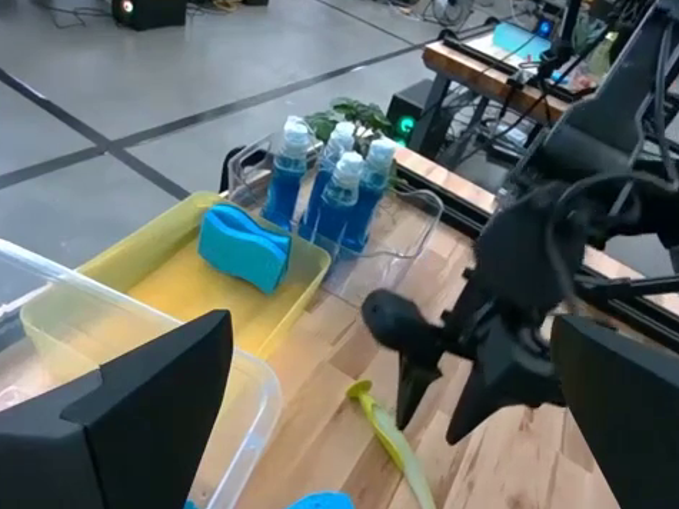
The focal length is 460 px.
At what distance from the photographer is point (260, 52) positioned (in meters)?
3.491

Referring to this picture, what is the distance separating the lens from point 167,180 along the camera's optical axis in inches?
80.76

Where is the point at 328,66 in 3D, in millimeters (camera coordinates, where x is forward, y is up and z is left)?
(3652, 1482, 87)

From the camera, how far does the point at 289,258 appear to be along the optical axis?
1.857 feet

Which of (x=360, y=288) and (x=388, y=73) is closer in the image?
(x=360, y=288)

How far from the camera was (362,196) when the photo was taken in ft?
1.915

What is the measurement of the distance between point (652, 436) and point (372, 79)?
12.637 feet

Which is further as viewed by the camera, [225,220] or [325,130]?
[325,130]

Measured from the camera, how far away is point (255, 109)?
2773mm

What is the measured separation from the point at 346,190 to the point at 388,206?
0.249 meters

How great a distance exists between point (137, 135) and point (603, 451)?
2.484 meters

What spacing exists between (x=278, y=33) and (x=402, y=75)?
110.0cm

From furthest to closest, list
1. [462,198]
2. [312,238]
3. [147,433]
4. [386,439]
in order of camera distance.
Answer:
[462,198] → [312,238] → [386,439] → [147,433]

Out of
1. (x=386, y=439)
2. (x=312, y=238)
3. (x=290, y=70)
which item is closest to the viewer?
(x=386, y=439)

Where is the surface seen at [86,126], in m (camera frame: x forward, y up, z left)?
(2.201, 0.599, 1.181)

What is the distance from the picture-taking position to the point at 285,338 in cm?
52.0

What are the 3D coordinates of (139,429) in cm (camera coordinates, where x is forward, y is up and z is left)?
(7.0, -2.6, 3.0)

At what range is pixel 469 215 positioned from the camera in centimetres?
80.5

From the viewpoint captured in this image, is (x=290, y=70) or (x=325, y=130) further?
(x=290, y=70)

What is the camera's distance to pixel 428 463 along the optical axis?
0.450 m

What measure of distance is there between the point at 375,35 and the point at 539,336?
4935mm

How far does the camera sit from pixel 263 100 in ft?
9.470
